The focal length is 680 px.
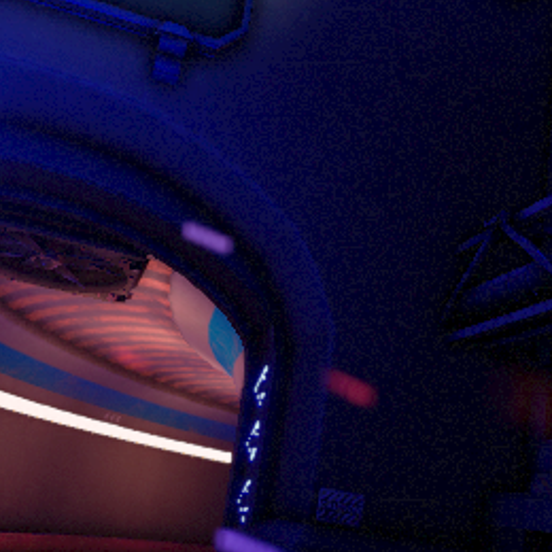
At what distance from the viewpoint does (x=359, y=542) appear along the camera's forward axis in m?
12.3

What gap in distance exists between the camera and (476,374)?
46.9 ft

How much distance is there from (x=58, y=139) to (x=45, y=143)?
0.30 metres

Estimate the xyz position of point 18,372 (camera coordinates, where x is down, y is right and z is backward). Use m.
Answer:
(5.05, -13.33, -33.77)

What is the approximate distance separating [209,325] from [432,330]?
9789mm

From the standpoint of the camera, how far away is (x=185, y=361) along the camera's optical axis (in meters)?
37.7

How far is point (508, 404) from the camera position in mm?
14351

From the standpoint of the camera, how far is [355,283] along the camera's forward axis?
549 inches

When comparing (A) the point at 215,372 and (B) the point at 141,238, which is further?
(A) the point at 215,372

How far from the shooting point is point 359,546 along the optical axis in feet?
40.0

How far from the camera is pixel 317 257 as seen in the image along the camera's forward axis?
1382 cm

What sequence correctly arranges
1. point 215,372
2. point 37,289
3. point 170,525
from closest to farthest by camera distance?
point 37,289 < point 215,372 < point 170,525

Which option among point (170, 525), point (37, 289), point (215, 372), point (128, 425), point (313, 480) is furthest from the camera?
point (170, 525)

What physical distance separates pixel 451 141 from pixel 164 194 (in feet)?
21.1

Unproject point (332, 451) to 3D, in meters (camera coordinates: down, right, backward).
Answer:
(3.40, 1.06, -12.79)

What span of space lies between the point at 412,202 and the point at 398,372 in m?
3.66

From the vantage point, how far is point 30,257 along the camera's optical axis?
20.2m

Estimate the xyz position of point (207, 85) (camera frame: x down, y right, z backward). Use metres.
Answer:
(-3.65, -1.41, -14.04)

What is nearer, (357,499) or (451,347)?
(357,499)

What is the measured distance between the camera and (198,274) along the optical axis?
58.6 feet

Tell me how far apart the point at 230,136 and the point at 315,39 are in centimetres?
305

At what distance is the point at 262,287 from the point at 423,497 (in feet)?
19.5
